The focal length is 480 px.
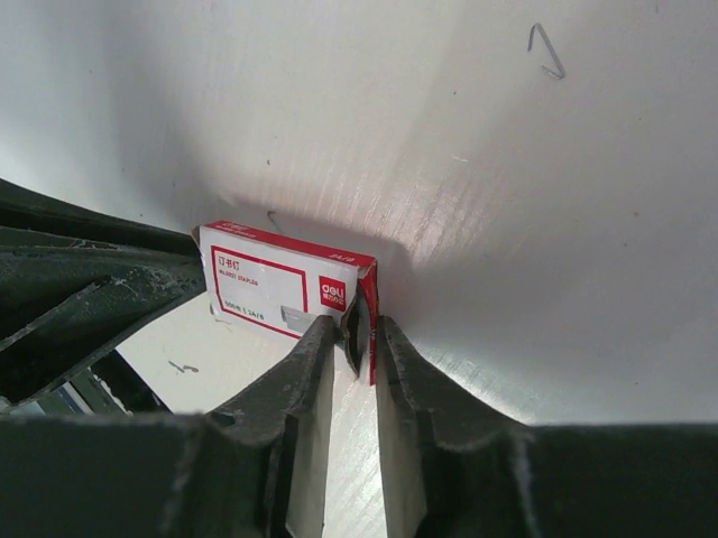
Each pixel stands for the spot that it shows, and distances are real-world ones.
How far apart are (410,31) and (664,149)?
0.063m

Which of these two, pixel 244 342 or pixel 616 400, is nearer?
pixel 616 400

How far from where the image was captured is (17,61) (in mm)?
243

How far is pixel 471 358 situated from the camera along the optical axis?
137 millimetres

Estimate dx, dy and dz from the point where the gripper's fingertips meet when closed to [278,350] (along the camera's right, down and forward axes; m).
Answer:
(-0.030, 0.015, 0.041)

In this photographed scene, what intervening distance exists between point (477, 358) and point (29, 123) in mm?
265

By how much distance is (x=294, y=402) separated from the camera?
3.23 inches

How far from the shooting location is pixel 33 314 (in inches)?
6.39

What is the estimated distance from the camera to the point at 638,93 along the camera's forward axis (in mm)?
94

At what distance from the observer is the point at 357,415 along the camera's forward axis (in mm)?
174

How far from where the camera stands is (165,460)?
32 millimetres

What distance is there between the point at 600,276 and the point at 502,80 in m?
0.050

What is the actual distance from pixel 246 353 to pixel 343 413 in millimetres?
53

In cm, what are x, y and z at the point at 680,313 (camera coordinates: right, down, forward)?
(6.8, 0.9, 10.1)

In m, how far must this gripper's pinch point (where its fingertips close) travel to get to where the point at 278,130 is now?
0.066

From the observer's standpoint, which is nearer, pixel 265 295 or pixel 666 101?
pixel 666 101

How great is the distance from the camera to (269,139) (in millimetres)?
157

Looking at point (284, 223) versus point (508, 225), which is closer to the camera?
point (508, 225)

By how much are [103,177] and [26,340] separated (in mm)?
94

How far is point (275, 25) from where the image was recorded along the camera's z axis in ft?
0.461

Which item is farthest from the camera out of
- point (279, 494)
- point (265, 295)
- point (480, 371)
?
point (265, 295)

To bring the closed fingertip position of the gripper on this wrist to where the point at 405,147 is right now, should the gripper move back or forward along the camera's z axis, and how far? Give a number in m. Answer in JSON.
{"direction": "back", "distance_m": 0.021}

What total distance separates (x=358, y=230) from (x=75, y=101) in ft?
0.543

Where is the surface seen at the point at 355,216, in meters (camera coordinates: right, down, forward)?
(-0.001, -0.016, 0.145)

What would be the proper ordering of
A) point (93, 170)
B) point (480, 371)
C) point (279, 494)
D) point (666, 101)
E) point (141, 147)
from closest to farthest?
point (279, 494), point (666, 101), point (480, 371), point (141, 147), point (93, 170)

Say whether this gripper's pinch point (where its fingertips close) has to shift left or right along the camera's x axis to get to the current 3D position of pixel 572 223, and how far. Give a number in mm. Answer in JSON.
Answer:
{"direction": "right", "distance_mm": 50}

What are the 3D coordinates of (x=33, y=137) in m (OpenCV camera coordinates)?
(-0.178, -0.072, 0.261)
